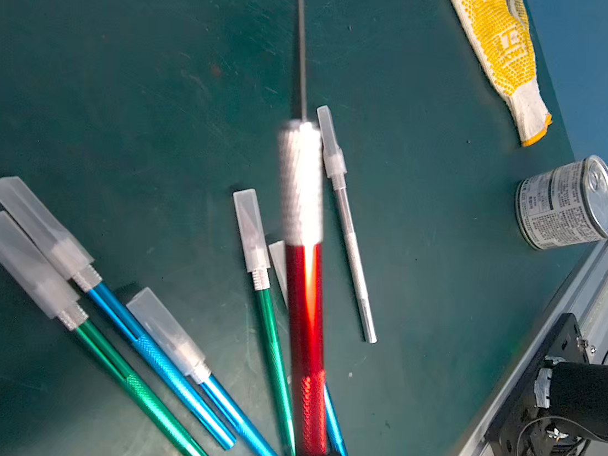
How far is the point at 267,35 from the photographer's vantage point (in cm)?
22.1

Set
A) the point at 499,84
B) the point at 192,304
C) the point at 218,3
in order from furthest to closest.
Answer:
the point at 499,84 → the point at 218,3 → the point at 192,304

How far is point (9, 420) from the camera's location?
132 mm

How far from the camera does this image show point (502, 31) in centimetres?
37.9

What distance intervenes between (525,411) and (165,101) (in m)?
0.35

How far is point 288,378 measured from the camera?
0.20 m

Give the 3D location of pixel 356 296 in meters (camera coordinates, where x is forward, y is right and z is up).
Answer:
(0.233, 0.033, -0.041)

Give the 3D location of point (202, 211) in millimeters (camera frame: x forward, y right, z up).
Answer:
(184, -50, 7)

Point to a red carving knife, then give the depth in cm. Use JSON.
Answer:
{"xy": [305, 322], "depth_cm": 7.6}

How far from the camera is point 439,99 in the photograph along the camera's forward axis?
0.31 meters

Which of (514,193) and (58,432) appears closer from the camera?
(58,432)

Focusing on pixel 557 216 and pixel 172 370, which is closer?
pixel 172 370

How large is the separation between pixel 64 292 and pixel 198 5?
0.485 feet

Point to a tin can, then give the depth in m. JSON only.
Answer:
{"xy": [569, 205], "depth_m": 0.333}

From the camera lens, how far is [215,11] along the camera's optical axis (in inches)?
8.02

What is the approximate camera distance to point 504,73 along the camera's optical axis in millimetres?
373

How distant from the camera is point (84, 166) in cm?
15.8

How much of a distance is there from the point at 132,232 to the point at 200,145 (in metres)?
0.05

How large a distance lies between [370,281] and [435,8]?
240 millimetres
